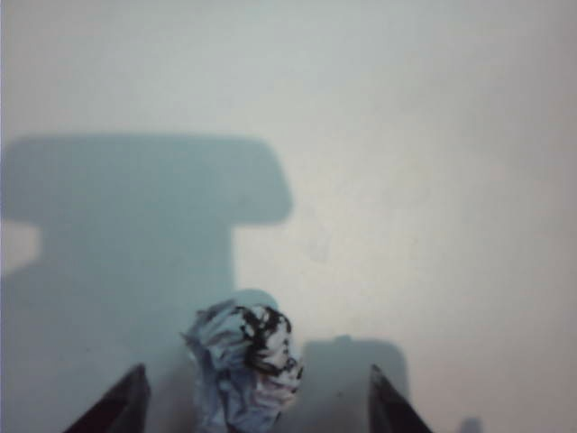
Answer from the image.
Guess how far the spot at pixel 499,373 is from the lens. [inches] roughly 5.0 inches
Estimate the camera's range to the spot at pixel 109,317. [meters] roughly 0.120 meters
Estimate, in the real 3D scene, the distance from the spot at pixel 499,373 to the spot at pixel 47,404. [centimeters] roughly 13.4 centimeters
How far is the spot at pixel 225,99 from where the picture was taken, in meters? roughly 0.122 meters
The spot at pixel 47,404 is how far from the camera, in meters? roughly 0.118 meters
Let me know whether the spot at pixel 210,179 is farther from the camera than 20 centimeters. no
